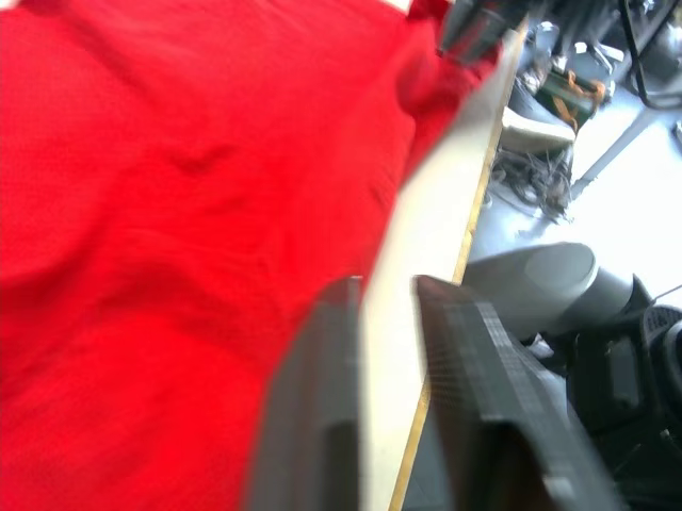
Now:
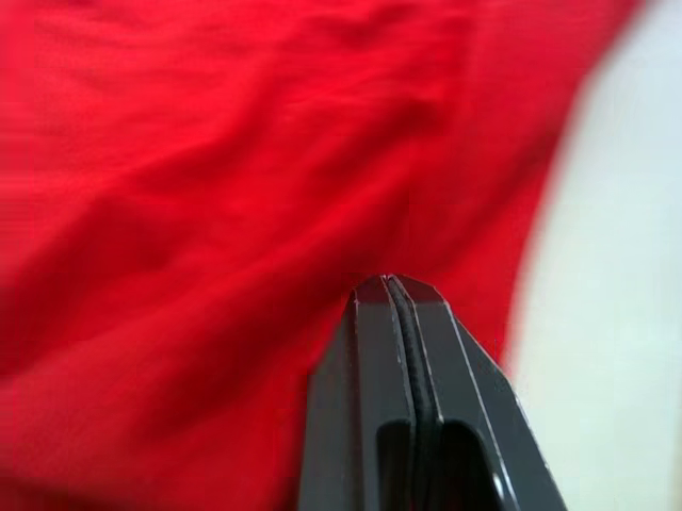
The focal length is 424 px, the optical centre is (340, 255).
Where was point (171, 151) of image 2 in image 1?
out of view
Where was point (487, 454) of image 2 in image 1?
on the gripper
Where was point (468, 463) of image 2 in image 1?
on the gripper
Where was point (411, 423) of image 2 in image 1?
on the gripper
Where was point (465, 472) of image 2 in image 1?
on the gripper
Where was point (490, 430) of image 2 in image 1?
on the gripper
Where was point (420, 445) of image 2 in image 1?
on the gripper
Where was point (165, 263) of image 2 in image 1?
out of view
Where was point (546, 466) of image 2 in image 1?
on the gripper
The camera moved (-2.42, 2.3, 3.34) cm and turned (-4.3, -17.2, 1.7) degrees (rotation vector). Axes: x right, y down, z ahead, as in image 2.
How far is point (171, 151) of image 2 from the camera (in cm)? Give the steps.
In image 1: out of view, so can't triangulate
Estimated depth ≈ 11.9 cm
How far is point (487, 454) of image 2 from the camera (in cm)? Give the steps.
In image 1: it moves with the camera, so can't triangulate
Estimated depth ≈ 5.3 cm
